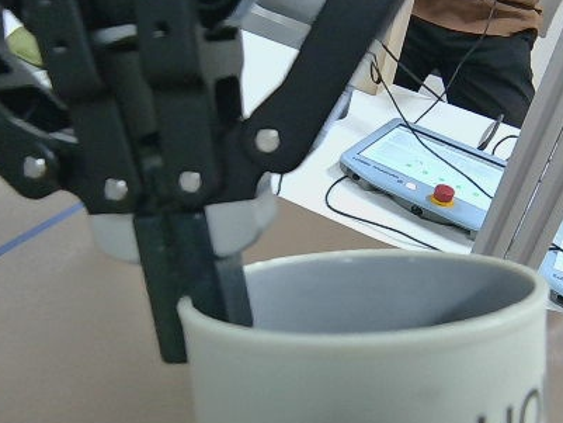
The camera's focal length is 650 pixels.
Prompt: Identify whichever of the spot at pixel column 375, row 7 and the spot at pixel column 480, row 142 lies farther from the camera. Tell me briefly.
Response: I think the spot at pixel column 480, row 142.

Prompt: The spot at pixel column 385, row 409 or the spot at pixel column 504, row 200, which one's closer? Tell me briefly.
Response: The spot at pixel column 385, row 409, by the look of it.

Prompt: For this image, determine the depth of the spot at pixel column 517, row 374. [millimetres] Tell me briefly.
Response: It's about 126mm away.

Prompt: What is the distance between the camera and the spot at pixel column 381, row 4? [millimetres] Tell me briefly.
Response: Estimated at 123mm.

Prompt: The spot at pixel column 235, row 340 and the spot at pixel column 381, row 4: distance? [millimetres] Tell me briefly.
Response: Close to 70mm.

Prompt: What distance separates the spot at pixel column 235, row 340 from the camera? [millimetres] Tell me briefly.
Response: About 127mm from the camera.

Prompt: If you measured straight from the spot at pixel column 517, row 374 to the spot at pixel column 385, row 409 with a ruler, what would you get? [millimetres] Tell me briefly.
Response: That's roughly 29mm.

